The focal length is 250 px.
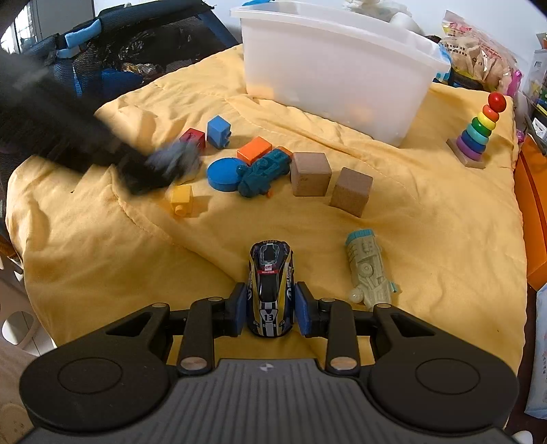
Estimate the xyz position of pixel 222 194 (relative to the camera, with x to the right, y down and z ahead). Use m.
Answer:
(-0.042, -0.031, 0.212)

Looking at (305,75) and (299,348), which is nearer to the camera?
(299,348)

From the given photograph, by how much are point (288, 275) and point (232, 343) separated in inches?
2.05

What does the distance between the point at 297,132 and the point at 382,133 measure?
108 mm

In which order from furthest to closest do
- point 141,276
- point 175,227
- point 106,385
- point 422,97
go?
point 422,97 → point 175,227 → point 141,276 → point 106,385

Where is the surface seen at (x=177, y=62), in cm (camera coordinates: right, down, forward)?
(-37.9, -67.4, 81.0)

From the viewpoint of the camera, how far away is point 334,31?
0.629 feet

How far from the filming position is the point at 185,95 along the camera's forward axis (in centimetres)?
31.0

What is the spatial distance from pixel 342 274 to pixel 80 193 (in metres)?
0.250

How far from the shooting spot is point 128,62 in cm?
67.7

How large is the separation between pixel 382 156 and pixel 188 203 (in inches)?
8.21

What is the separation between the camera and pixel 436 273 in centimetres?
17.2

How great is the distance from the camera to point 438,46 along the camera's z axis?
219 millimetres

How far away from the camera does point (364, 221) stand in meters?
0.201

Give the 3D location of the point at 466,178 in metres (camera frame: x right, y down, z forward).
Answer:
(0.254, -0.069, 0.257)

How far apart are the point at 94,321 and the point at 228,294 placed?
9.7 cm

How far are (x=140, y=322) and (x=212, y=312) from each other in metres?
0.030

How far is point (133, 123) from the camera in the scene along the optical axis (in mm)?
258

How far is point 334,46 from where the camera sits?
0.214 m

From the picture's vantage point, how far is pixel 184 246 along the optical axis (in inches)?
6.93

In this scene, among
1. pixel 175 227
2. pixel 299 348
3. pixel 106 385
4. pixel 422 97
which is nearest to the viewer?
pixel 106 385

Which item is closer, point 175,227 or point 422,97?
point 175,227

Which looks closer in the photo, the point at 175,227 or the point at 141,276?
the point at 141,276
